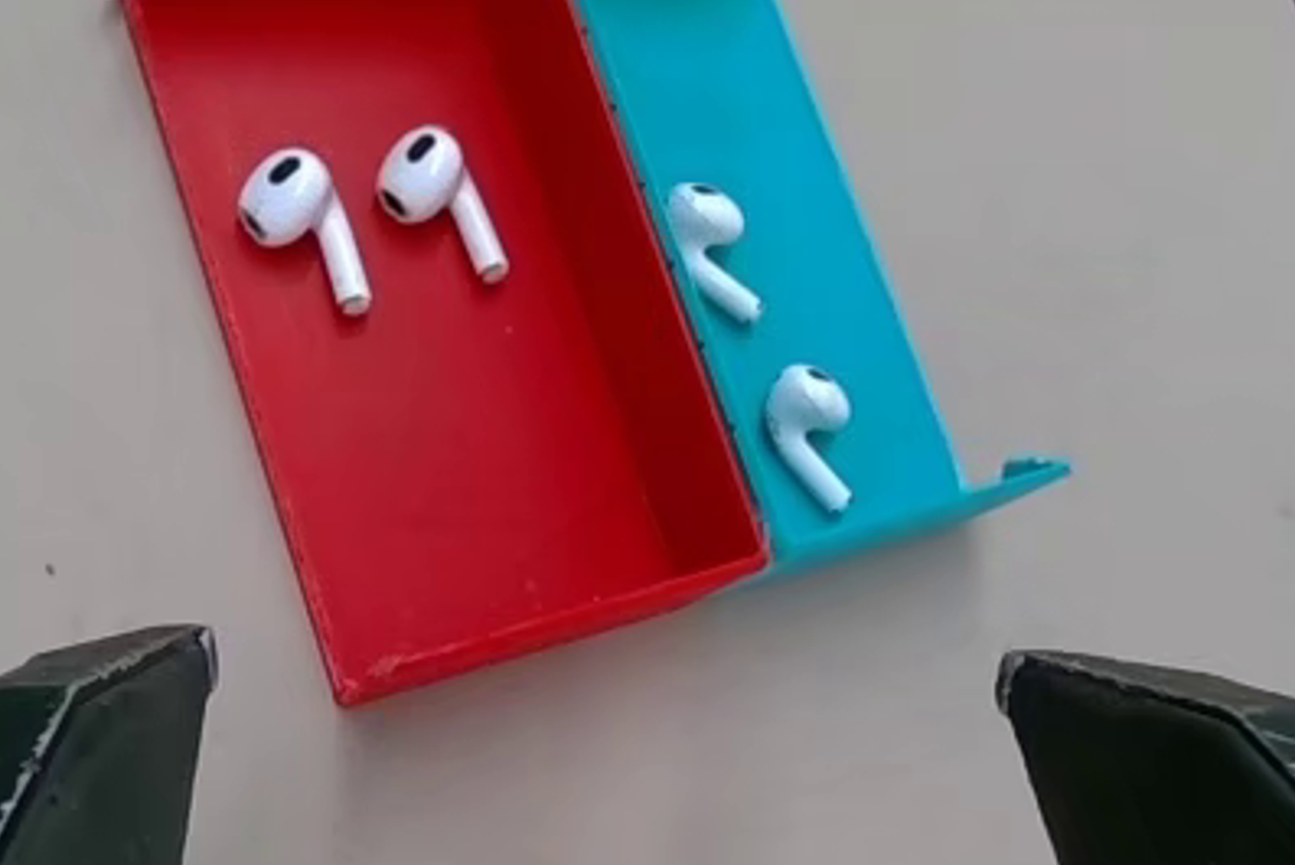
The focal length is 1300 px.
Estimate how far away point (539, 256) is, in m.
0.255
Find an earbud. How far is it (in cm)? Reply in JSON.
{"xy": [291, 200], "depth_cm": 22.8}
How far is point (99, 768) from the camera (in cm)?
7.6
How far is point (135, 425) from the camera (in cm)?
22.3
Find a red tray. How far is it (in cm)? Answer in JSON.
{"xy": [500, 471], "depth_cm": 24.1}
